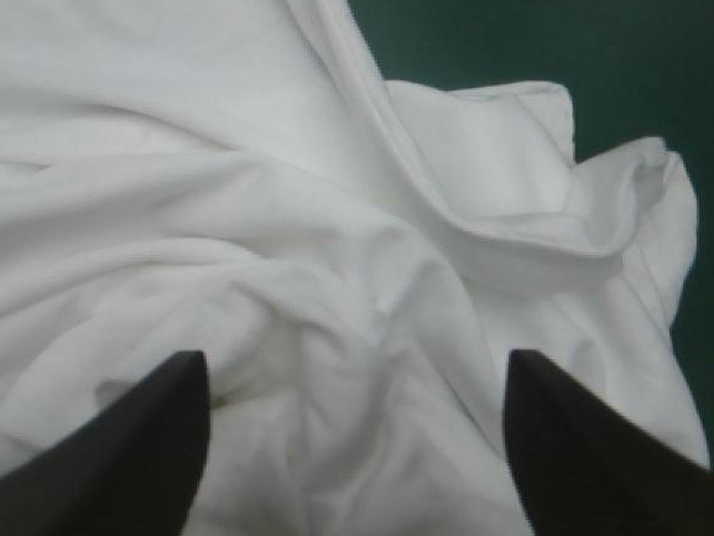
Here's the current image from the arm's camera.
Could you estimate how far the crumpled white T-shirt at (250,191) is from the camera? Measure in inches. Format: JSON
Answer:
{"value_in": 6.5}
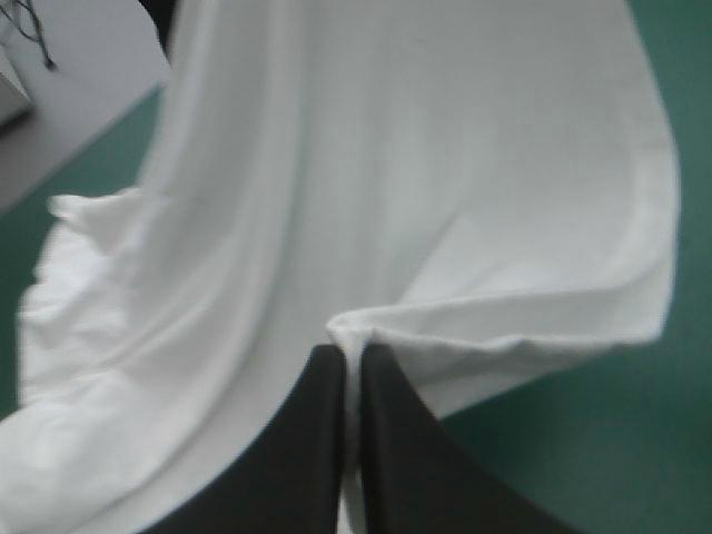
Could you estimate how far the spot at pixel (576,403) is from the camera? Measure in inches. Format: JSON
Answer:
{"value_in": 14.8}
